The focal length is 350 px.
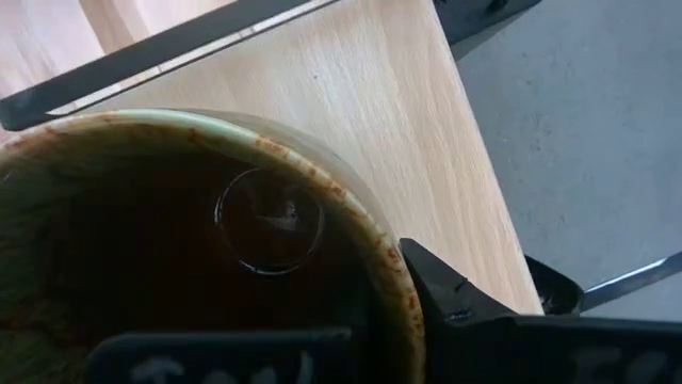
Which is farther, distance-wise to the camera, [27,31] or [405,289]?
[27,31]

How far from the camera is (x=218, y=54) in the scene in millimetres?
177

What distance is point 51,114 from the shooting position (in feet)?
0.478

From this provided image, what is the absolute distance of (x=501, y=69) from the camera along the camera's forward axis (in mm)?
1154

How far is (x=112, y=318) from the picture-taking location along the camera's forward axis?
111 millimetres

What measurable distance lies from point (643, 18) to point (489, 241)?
4.877 feet

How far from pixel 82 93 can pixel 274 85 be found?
0.274ft

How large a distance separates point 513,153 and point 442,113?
1.130m

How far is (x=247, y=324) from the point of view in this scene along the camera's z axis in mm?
145

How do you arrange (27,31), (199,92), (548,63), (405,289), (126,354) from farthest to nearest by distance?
(548,63) > (27,31) > (199,92) > (405,289) > (126,354)

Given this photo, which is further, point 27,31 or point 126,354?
point 27,31

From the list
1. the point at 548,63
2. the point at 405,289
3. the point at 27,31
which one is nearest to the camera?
the point at 405,289

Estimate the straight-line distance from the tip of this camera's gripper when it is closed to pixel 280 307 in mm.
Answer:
71

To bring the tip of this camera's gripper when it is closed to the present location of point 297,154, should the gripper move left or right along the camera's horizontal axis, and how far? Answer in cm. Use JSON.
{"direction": "left", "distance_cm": 1.9}

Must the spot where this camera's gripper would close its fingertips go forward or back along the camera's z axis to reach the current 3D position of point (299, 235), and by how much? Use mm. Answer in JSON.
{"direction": "forward", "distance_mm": 69}

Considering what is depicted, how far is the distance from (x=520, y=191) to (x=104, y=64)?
126.7cm

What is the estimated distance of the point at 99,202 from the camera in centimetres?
10.3

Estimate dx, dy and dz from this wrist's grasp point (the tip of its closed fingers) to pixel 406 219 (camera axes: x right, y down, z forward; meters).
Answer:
(0.024, -0.005, 0.079)

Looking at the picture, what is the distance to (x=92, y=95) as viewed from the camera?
0.483 ft

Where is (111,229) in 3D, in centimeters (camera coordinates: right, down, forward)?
(-7.5, 1.1, 11.3)

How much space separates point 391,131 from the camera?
0.183 m

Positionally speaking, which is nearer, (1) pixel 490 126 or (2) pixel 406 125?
(2) pixel 406 125

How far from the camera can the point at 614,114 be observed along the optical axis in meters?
1.187

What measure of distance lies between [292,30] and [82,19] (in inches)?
9.97

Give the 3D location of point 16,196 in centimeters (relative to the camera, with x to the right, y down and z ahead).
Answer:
(-7.3, 0.0, 7.7)

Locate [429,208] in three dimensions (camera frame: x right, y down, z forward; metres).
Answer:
(0.048, 0.007, 0.188)

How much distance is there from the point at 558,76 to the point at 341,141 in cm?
128.3
